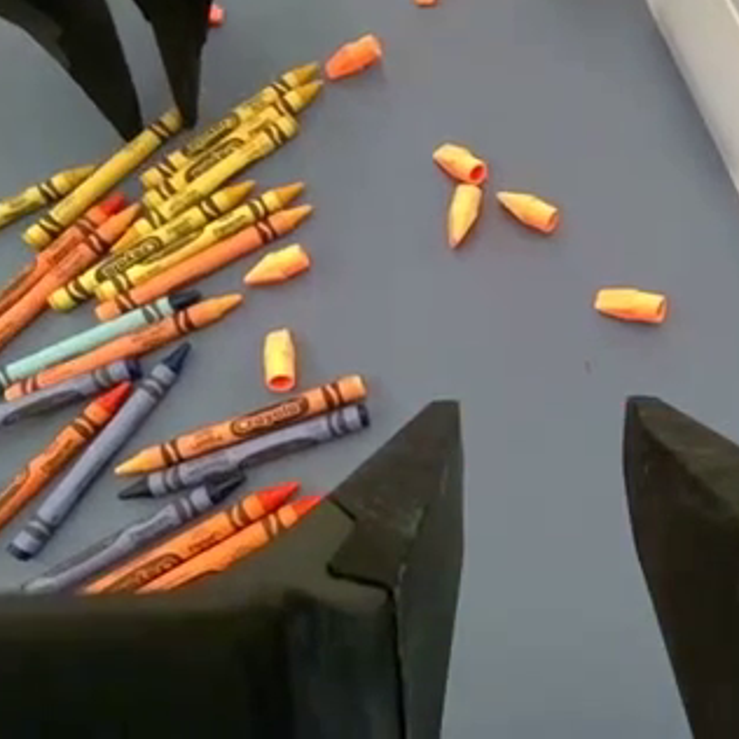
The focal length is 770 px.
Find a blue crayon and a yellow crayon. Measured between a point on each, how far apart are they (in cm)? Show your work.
Blue crayon: at (150, 389), depth ≈ 27.8 cm
Yellow crayon: at (66, 211), depth ≈ 31.4 cm
Offset in the image plane ≈ 8.6 cm
Depth offset = 31.4 - 27.8 = 3.6 cm
Total distance = √(offset in the image plane² + depth offset²) = √(8.6² + 3.6²) = 9.3 cm
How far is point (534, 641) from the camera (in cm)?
23.9
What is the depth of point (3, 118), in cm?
34.3
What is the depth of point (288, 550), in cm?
6.5
